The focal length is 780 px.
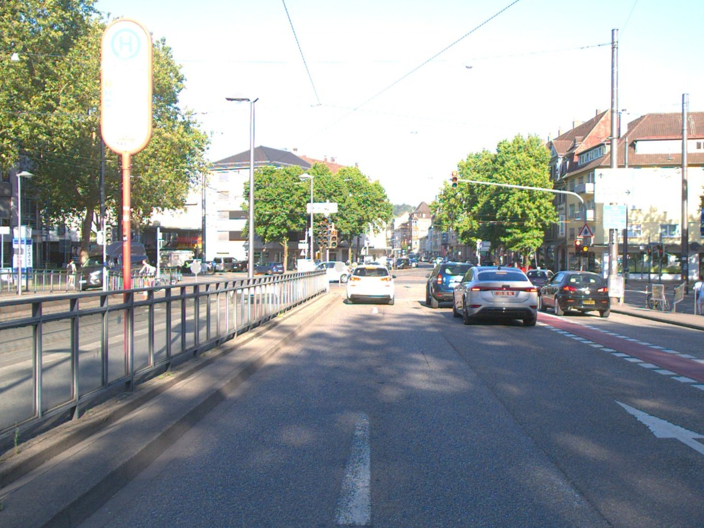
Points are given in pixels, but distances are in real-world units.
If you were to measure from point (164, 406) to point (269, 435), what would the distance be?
1211 mm

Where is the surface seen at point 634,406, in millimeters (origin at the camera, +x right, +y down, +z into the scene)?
(3178, 1536, 8633)

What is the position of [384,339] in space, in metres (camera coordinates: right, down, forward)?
(0.66, 1.47, 16.00)

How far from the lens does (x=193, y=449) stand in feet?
21.4

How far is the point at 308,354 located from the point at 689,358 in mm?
6460

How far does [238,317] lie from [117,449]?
7.73 metres

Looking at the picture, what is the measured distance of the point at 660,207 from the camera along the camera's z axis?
257 ft

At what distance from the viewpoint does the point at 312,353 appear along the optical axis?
1326cm

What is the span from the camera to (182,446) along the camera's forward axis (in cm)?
666

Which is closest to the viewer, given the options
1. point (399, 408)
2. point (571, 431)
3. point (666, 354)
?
point (571, 431)

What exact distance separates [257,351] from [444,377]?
3232 millimetres

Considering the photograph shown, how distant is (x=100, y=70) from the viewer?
8.40 meters

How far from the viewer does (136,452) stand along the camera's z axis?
5.88 meters

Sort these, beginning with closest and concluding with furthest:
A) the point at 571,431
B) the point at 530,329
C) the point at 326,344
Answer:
the point at 571,431 → the point at 326,344 → the point at 530,329

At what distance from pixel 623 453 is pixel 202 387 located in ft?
14.8

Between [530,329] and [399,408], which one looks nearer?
[399,408]

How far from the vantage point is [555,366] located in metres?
12.0

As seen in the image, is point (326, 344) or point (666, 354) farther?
point (326, 344)

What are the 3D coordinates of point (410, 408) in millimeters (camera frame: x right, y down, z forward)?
(637, 1488, 8423)

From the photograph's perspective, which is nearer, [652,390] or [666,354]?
[652,390]

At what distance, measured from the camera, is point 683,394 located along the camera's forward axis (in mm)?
9566

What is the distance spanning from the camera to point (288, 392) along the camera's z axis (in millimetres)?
9297

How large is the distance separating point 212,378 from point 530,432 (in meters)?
3.99
